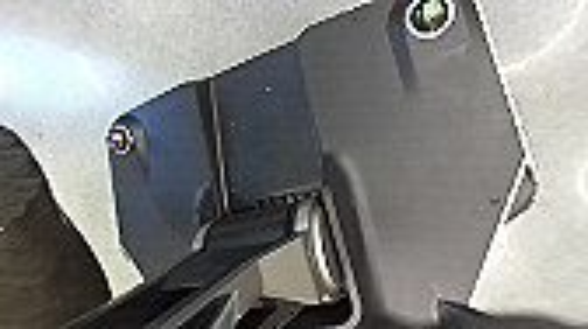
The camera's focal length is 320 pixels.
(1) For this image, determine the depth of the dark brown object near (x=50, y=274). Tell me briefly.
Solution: 0.292m or so.
